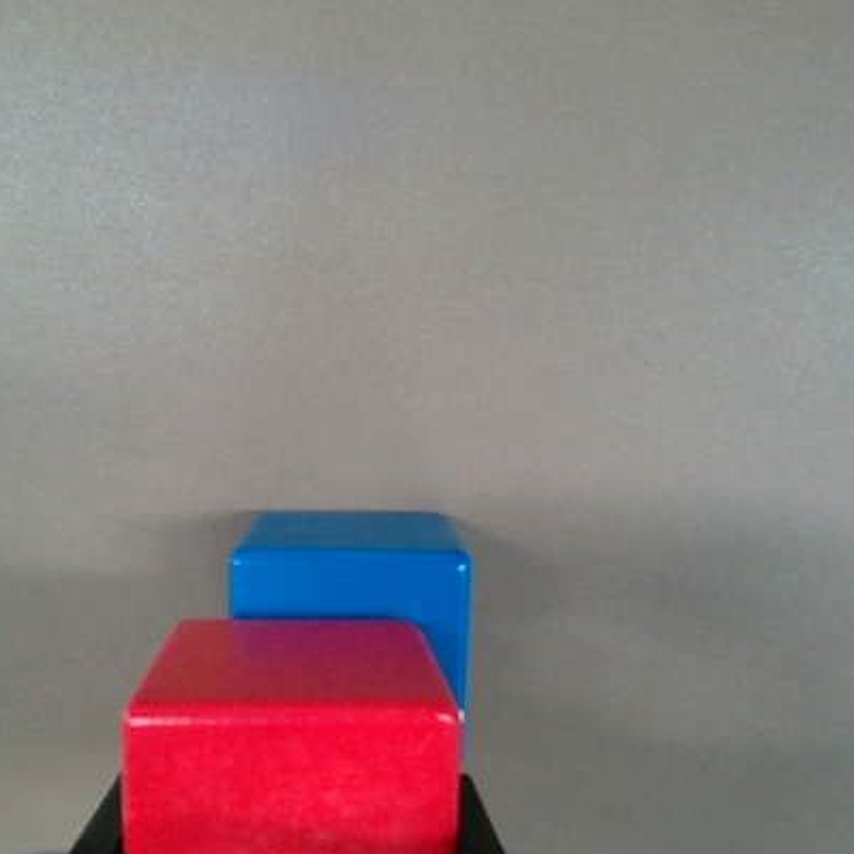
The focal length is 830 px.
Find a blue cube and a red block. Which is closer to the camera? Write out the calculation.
Blue cube: pixel (356, 583), depth ≈ 16.9 cm
Red block: pixel (292, 801), depth ≈ 12.5 cm
Compare the depths: 12.5 < 16.9
Answer: red block
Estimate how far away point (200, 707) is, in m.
0.124
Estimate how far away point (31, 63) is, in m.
0.193
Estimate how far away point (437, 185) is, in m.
0.199
